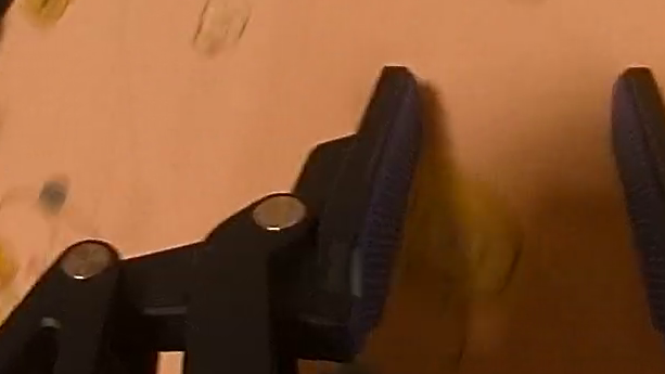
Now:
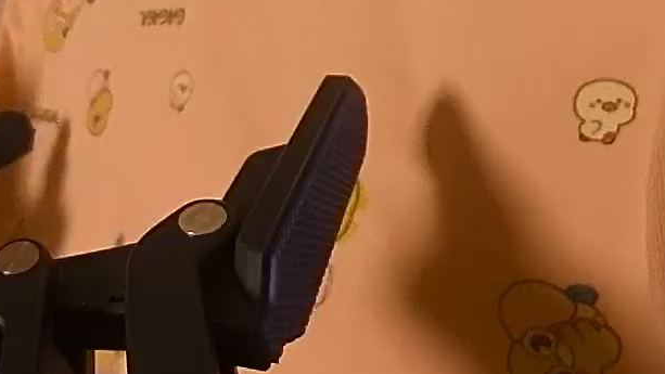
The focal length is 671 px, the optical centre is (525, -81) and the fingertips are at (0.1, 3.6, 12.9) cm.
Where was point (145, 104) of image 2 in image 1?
[149, 15]
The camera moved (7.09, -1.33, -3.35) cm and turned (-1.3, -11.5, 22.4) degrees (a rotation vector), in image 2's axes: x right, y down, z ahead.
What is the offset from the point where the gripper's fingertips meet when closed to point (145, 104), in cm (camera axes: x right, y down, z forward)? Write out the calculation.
In image 1: (149, 15)
Lens distortion: too large to triangulate
Depth by eye ~ 17.0 cm
Right of the camera ~ -11.2 cm
Down from the camera ~ 5.5 cm
From the fingertips = (right, down, depth) - fingertips = (-11.2, 5.5, 17.0) - (0.1, 3.6, 12.9) = (-11.3, 1.9, 4.1) cm
Between the fingers? no
